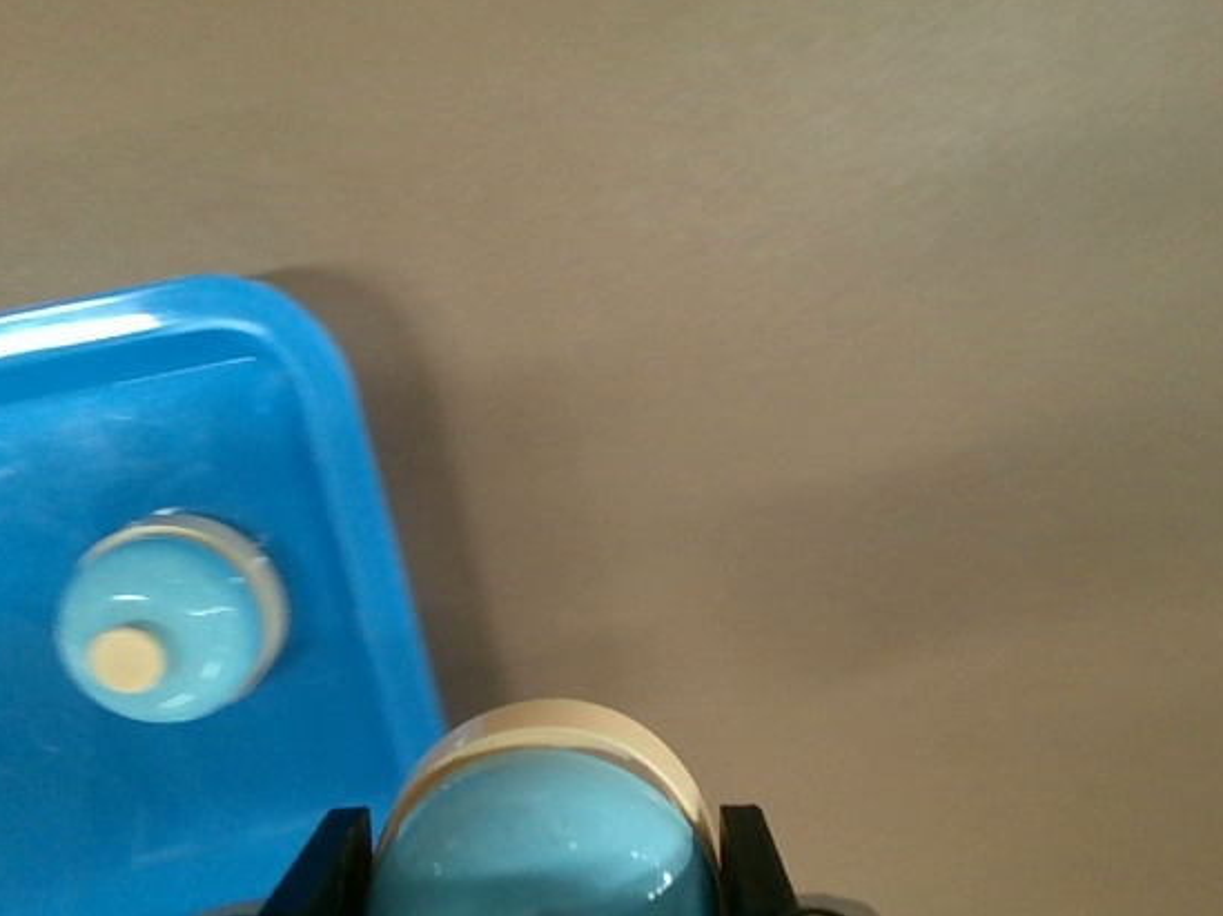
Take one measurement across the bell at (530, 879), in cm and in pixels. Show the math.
True size ≈ 5.4 cm
Edges: (373, 879), (718, 879)
Size in pixels = 718 - 373 = 345 px
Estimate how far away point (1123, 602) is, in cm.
29.5
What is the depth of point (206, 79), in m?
0.24
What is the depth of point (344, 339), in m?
0.26
